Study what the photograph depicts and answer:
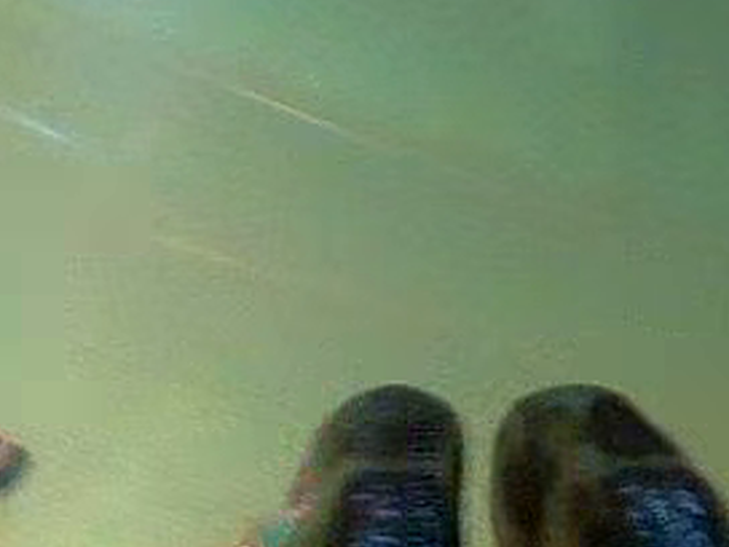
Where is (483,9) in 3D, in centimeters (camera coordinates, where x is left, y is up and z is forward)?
(-4.2, 9.3, 39.3)

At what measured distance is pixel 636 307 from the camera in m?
0.315

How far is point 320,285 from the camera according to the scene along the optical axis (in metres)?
0.299

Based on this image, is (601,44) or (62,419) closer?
(62,419)

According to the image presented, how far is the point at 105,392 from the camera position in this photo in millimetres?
265

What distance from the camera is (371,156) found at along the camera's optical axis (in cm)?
33.5

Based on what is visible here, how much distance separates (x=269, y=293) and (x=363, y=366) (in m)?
0.033

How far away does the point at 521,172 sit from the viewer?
0.342 meters

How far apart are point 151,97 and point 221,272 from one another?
7.0 cm

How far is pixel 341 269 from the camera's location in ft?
0.998

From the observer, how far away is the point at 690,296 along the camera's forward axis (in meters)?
0.322

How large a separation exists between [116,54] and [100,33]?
11mm

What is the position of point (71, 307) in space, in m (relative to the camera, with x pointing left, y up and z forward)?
(0.074, -0.009, 0.280)

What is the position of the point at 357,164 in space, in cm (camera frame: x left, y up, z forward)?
(0.2, 3.2, 33.2)

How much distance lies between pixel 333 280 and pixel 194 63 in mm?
93

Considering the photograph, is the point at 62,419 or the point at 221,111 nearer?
the point at 62,419

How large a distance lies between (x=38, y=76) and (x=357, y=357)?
0.133 metres

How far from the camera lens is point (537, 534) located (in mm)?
84

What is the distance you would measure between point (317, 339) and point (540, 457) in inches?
7.89

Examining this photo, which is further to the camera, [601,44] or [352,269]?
[601,44]

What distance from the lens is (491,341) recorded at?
29.7 cm
